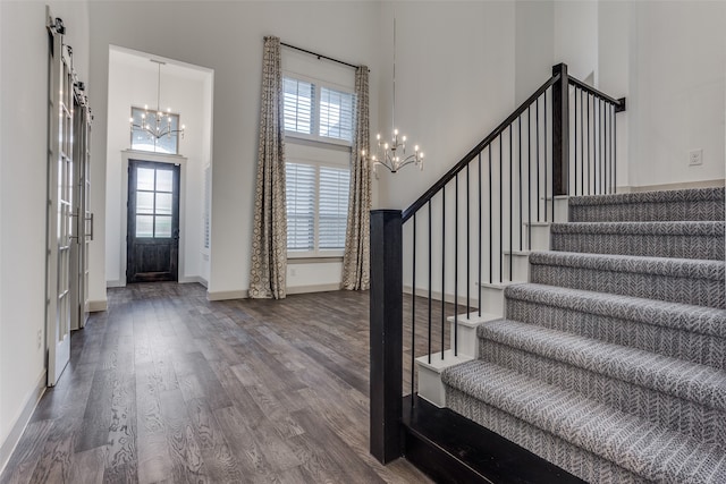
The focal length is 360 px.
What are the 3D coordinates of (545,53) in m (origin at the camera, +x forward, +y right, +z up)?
(4.46, 2.27, 2.35)

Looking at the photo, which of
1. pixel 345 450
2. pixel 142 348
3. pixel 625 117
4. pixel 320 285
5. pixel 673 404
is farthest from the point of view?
pixel 320 285

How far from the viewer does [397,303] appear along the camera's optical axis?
5.41ft

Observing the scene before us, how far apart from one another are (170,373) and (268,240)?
312cm

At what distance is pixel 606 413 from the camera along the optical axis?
4.51 ft

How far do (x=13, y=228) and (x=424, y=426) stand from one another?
2146 mm

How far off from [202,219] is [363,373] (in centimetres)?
581

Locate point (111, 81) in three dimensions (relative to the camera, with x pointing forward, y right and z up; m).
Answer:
(6.49, -4.55, 2.92)

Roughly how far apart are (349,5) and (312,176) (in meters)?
3.17

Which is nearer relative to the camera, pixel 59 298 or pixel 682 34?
pixel 59 298

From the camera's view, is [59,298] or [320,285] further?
[320,285]

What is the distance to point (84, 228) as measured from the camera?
11.6ft

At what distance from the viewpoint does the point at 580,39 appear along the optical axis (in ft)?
16.4

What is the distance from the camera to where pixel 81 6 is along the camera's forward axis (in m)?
3.79

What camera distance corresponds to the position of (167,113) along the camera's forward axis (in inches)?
272

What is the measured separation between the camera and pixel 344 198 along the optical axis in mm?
6461

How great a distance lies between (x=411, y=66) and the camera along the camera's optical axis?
6016 mm

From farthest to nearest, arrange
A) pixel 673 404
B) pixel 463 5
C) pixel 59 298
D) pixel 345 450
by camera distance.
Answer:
1. pixel 463 5
2. pixel 59 298
3. pixel 345 450
4. pixel 673 404

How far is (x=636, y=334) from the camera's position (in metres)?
1.56

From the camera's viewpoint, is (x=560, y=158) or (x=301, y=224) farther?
(x=301, y=224)

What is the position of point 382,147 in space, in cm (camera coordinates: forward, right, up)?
(643, 36, 169)

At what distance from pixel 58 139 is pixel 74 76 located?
3.43 ft

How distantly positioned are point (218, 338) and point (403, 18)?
19.4ft
